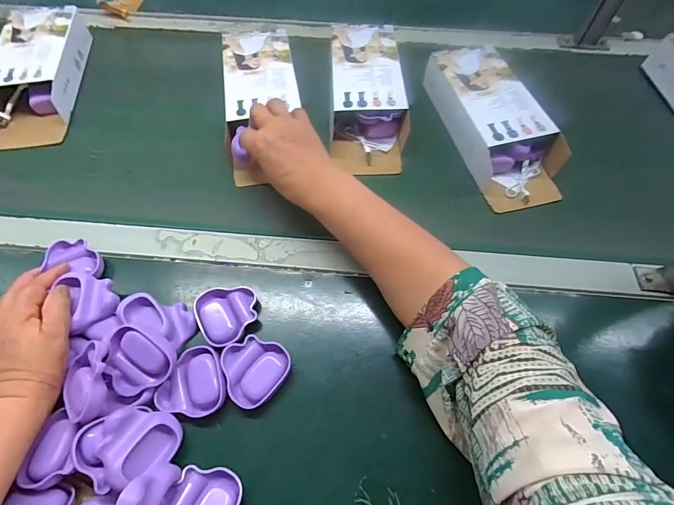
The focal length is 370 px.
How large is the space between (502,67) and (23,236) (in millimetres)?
635

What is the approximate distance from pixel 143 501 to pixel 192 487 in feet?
0.138

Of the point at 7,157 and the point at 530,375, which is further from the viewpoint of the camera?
the point at 7,157

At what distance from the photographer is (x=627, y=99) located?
53.2 centimetres

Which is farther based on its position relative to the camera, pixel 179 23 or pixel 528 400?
pixel 179 23

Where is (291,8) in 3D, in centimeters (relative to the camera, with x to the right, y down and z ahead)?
(-8.6, -45.6, 69.2)

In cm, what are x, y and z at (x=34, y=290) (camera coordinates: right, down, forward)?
(-29.1, 3.6, 35.7)

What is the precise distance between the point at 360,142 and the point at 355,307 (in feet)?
0.761

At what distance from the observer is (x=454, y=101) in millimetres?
479

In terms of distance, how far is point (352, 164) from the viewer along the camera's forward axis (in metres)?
0.492

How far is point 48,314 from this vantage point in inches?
13.59

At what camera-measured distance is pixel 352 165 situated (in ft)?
1.612

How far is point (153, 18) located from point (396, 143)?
49.1 cm

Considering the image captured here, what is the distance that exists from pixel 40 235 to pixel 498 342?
0.508 meters

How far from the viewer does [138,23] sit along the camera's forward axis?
633 millimetres

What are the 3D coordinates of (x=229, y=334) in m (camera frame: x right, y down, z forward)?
(-0.108, 0.083, 0.374)

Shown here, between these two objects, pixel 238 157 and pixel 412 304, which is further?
pixel 238 157

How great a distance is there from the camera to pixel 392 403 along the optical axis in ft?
1.147

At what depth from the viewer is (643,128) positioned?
0.495m

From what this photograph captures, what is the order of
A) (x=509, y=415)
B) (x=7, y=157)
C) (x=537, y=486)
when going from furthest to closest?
(x=7, y=157), (x=509, y=415), (x=537, y=486)

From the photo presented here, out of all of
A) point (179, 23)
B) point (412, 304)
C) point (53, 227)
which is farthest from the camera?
point (179, 23)

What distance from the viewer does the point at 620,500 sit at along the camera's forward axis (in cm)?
18.4

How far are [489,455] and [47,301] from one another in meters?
0.401
